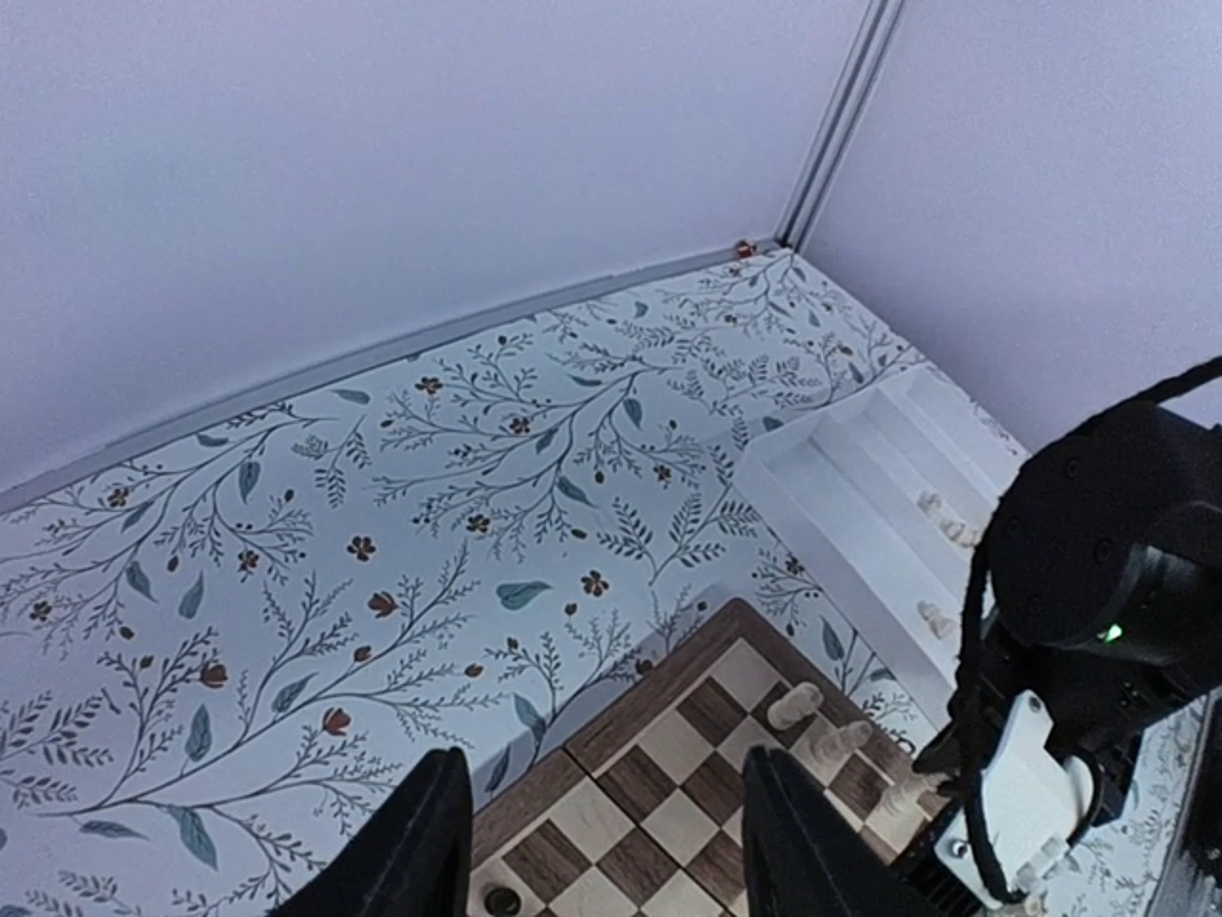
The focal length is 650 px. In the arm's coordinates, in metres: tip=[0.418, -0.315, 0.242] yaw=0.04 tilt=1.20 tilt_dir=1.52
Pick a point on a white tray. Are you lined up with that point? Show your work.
White tray: pixel (837, 478)
Spot straight below the gripper: (498, 880)
Error right in the image ~ 0.239 m
Error up in the image ~ 0.295 m
Image right, in the arm's axes = (cos(yaw), sin(yaw)) = (cos(0.04), sin(0.04)) = (0.999, 0.040)
Image up, in the arm's axes = (-sin(yaw), cos(yaw)) = (-0.040, 0.999)
Move = error right * image right + error up * image up = 0.239 * (0.999, 0.040) + 0.295 * (-0.040, 0.999) = (0.227, 0.304) m
Target = tip + move = (0.418, -0.315) + (0.227, 0.304) = (0.645, -0.011) m
Distance to move = sqrt(0.227**2 + 0.304**2) = 0.379 m
Lined up (within 0.02 m)? 0.379 >= 0.02, so no
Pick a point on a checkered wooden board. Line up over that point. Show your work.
Checkered wooden board: pixel (642, 839)
Spot straight below the gripper: (498, 880)
Error right in the image ~ 0.066 m
Error up in the image ~ 0.023 m
Image right, in the arm's axes = (cos(yaw), sin(yaw)) = (cos(0.04), sin(0.04)) = (0.999, 0.040)
Image up, in the arm's axes = (-sin(yaw), cos(yaw)) = (-0.040, 0.999)
Move = error right * image right + error up * image up = 0.066 * (0.999, 0.040) + 0.023 * (-0.040, 0.999) = (0.065, 0.026) m
Target = tip + move = (0.418, -0.315) + (0.065, 0.026) = (0.483, -0.289) m
Distance to move = sqrt(0.065**2 + 0.026**2) = 0.070 m
Lined up to begin with (within 0.02 m)? 0.070 >= 0.02, so no
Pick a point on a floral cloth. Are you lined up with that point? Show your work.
Floral cloth: pixel (447, 545)
Spot straight below the gripper: (498, 880)
Error right in the image ~ -0.045 m
Error up in the image ~ 0.193 m
Image right, in the arm's axes = (cos(yaw), sin(yaw)) = (cos(0.04), sin(0.04)) = (0.999, 0.040)
Image up, in the arm's axes = (-sin(yaw), cos(yaw)) = (-0.040, 0.999)
Move = error right * image right + error up * image up = -0.045 * (0.999, 0.040) + 0.193 * (-0.040, 0.999) = (-0.053, 0.191) m
Target = tip + move = (0.418, -0.315) + (-0.053, 0.191) = (0.365, -0.124) m
Distance to move = sqrt((-0.053)**2 + 0.191**2) = 0.198 m
Lined up (within 0.02 m)? 0.198 >= 0.02, so no
